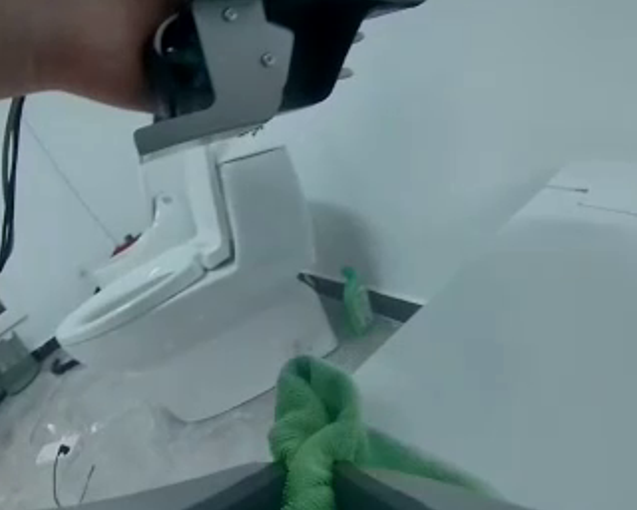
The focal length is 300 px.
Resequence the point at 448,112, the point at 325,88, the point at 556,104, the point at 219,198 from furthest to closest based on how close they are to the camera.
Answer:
the point at 219,198 > the point at 448,112 > the point at 556,104 > the point at 325,88

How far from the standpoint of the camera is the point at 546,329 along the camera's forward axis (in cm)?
14.4

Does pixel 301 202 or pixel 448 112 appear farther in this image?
pixel 301 202

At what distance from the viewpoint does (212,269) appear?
71.6cm

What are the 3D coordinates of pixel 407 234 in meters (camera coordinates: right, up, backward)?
(0.241, 0.060, -0.815)

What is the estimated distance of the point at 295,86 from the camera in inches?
6.62

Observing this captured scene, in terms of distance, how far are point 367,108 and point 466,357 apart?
0.722 m

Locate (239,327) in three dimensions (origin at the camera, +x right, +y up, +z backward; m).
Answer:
(-0.216, -0.196, -0.789)

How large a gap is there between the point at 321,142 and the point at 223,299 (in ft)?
1.798

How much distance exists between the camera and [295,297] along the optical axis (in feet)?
2.869

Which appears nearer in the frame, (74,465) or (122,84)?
(122,84)

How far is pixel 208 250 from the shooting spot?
0.731m

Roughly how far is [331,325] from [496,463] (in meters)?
0.970

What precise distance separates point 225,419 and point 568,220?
35.62 inches

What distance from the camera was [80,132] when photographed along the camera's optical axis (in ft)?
5.938

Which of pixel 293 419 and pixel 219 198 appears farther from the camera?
pixel 219 198

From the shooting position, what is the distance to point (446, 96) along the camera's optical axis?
0.575 m

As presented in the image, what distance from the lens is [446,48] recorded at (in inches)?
20.70

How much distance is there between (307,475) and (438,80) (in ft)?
2.288

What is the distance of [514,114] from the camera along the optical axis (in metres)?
0.489

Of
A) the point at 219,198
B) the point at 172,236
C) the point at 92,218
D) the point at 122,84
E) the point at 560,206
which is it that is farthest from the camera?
the point at 92,218

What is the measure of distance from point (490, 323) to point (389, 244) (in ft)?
2.399

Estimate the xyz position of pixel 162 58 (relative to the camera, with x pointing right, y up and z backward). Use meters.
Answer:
(-0.060, 0.079, -0.104)
